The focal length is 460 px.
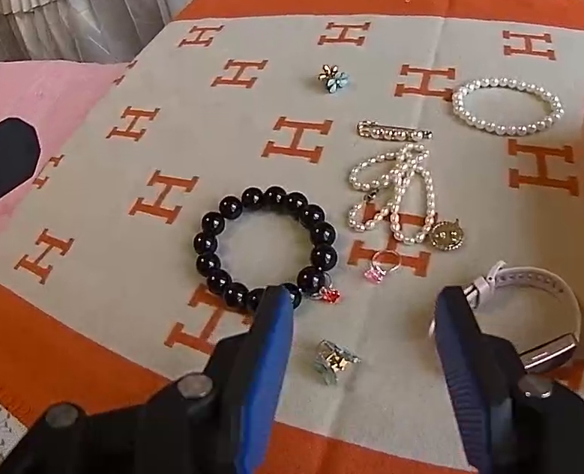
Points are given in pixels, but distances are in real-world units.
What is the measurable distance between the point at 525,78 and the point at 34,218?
0.431 metres

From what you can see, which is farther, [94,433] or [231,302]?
[231,302]

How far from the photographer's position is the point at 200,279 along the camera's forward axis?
0.280 meters

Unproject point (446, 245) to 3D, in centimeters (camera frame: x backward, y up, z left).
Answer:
(-24.3, -0.6, -8.5)

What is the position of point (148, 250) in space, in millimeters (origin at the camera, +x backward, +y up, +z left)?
(-306, -11, 99)

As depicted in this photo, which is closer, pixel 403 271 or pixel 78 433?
pixel 78 433

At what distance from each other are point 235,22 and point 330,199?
0.301 metres

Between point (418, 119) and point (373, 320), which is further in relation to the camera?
point (418, 119)

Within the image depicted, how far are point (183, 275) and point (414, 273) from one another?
14.1 centimetres

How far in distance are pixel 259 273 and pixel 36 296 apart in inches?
7.14

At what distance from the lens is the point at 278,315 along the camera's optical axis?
0.105 m

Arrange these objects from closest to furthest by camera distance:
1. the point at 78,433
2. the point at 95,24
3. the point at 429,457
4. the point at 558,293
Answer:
the point at 78,433
the point at 429,457
the point at 558,293
the point at 95,24

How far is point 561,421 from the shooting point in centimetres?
6.3

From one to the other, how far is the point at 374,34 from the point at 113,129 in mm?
264

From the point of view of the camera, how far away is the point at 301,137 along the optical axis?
331 mm

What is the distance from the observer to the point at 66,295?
11.90 inches

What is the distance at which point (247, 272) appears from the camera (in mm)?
274

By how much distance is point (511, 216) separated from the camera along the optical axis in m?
0.245

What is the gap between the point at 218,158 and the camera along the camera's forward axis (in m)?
0.342

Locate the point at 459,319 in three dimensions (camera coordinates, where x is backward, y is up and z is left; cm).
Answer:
(-10.0, -2.0, -3.8)

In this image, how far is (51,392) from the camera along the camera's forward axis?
0.845 ft

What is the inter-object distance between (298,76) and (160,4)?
1.102m

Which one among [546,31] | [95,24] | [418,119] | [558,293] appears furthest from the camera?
[95,24]
